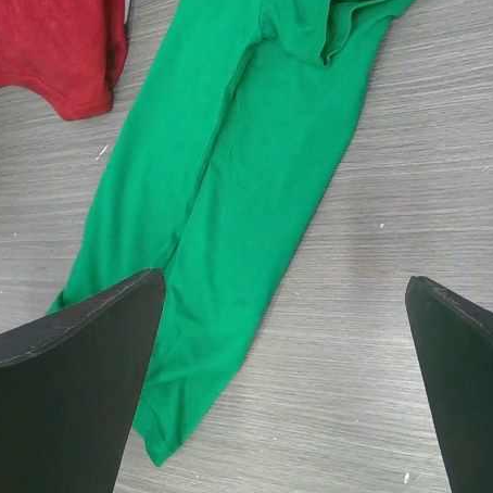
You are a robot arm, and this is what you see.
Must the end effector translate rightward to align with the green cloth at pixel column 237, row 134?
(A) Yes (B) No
B
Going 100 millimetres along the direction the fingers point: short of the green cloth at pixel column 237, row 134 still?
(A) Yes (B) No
A
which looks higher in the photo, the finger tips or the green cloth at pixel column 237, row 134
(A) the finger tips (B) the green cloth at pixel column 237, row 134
B
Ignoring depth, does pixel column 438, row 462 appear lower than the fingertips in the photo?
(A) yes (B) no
A
